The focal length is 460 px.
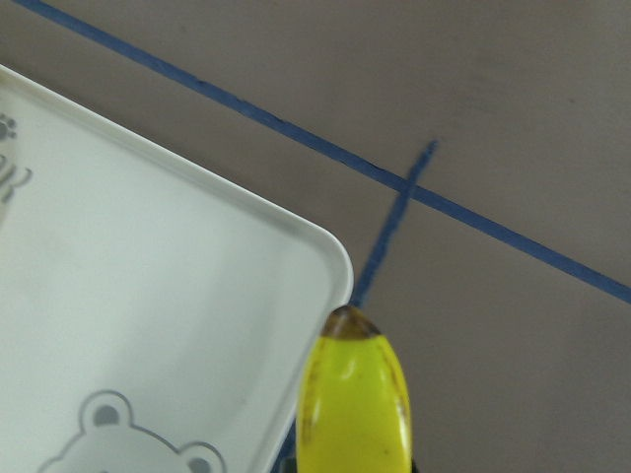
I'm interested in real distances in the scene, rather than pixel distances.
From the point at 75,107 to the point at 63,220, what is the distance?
0.081m

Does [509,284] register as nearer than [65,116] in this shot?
Yes

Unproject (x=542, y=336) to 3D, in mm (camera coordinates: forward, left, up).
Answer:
(297, -147, -63)

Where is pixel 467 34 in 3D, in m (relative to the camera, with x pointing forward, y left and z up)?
(0.331, -0.110, 0.148)

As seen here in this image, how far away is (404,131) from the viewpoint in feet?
1.055

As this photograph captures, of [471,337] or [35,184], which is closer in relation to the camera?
[471,337]

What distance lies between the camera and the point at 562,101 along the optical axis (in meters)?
0.320

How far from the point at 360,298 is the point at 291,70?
17.1 cm

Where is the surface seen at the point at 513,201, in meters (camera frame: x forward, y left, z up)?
(0.311, -0.134, 0.026)

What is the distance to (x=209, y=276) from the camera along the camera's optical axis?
0.310m

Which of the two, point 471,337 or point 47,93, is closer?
point 471,337

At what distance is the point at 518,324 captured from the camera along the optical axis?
299mm

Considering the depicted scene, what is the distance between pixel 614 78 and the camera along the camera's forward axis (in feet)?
1.053

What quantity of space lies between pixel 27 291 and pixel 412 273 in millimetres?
261

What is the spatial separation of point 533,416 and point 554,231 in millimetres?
121

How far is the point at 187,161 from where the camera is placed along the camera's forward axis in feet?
1.036

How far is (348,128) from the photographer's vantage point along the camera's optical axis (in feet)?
1.062

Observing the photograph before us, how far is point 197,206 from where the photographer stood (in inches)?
12.51

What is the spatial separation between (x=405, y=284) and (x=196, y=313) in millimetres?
141

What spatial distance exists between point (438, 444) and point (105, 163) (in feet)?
0.963

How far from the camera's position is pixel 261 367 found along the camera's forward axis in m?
0.299
